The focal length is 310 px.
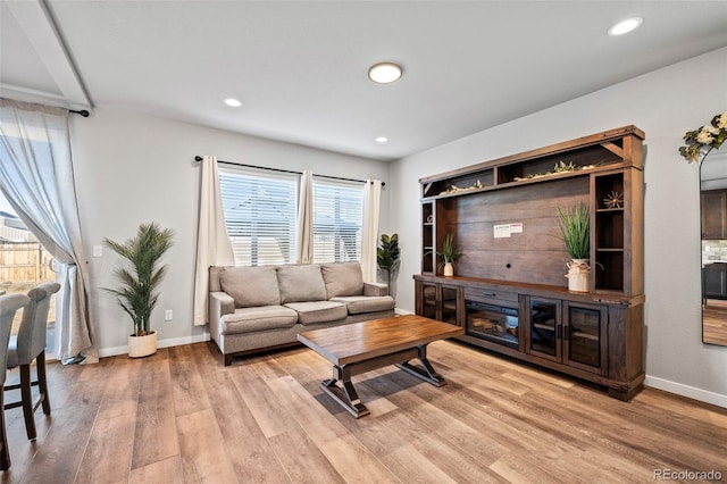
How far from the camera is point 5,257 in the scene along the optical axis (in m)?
3.07

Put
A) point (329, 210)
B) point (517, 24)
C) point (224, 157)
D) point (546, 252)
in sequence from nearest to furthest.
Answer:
point (517, 24), point (546, 252), point (224, 157), point (329, 210)

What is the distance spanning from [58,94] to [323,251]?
342 cm

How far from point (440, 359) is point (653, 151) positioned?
2678 mm

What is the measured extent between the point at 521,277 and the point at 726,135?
6.26 ft

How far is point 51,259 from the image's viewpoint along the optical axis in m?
3.22

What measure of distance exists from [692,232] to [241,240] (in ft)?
15.1

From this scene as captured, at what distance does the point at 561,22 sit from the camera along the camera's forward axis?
2.04 meters

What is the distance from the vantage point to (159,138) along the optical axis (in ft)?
12.0

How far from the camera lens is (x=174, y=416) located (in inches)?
87.0

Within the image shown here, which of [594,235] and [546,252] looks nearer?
[594,235]

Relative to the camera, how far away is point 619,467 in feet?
5.57

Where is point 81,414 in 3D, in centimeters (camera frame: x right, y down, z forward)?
(-202, 123, 222)

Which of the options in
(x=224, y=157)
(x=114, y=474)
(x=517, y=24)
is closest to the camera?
(x=114, y=474)

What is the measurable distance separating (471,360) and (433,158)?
116 inches

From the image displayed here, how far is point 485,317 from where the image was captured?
11.3 ft

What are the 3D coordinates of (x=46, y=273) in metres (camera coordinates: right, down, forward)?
(-3.30, 0.32, 3.22)

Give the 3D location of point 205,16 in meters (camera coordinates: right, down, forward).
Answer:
(-1.02, -1.45, 1.99)

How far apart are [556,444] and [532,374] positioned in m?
1.12

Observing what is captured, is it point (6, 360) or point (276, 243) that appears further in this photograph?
point (276, 243)

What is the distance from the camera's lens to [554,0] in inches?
72.9

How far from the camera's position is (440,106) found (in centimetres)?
330

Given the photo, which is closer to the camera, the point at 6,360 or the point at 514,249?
the point at 6,360
